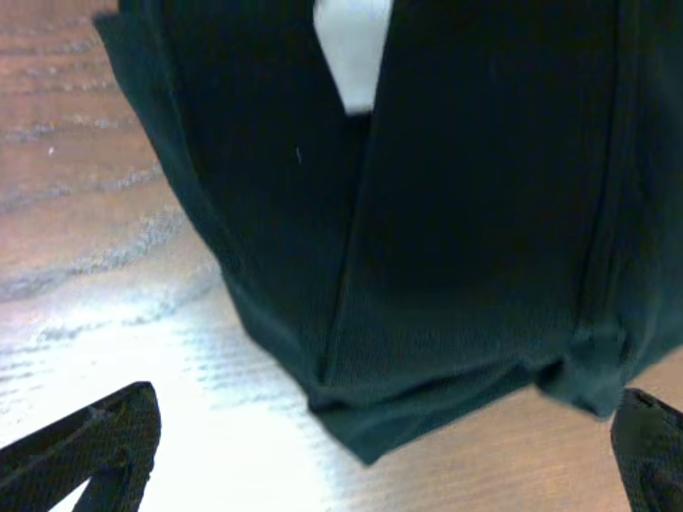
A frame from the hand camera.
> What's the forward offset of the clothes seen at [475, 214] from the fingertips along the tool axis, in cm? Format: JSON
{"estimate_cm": 4.0}
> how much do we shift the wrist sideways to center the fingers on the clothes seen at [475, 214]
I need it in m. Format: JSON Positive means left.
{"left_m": -0.023}
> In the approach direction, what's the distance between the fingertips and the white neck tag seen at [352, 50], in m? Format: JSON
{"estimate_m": 0.047}
